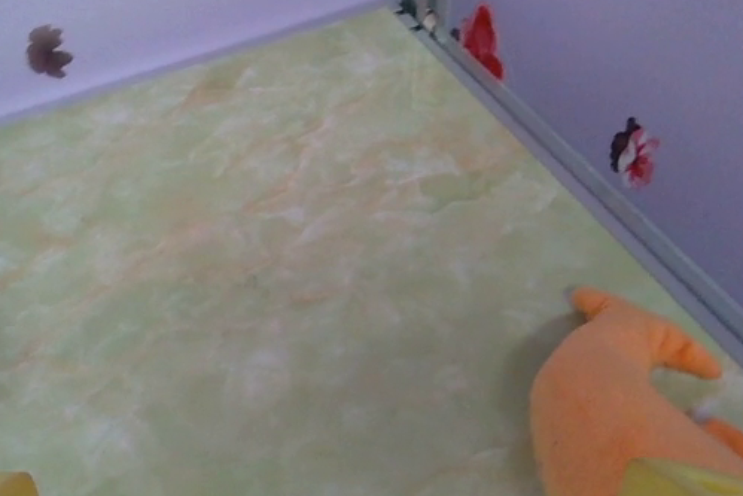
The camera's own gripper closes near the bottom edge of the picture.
<question>Relative to the TCP, is the orange plush toy seen at 611,417 off to the right? Answer yes or no.</question>
<answer>Yes.</answer>
<question>Tell me how much farther the gripper must advance to line up with the orange plush toy seen at 611,417. Roughly is fine. Write numbers in words.</question>
<answer>Nine centimetres.</answer>
